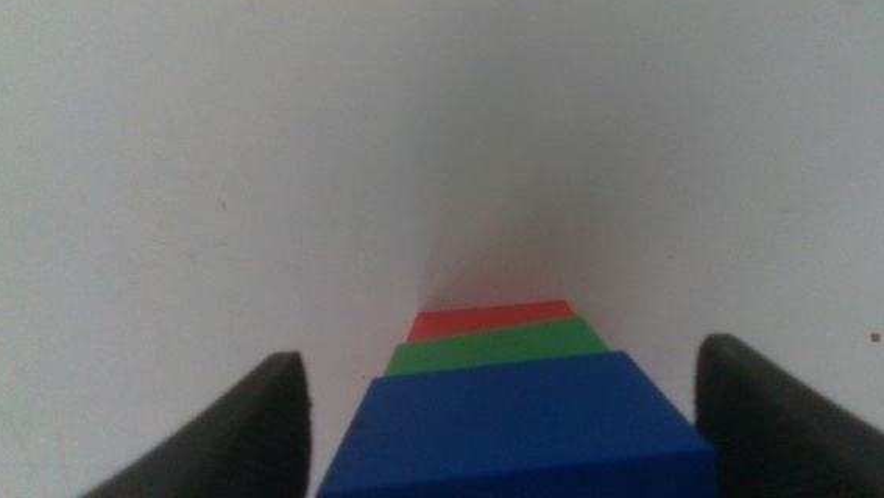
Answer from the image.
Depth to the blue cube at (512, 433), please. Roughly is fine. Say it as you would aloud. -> Twelve centimetres
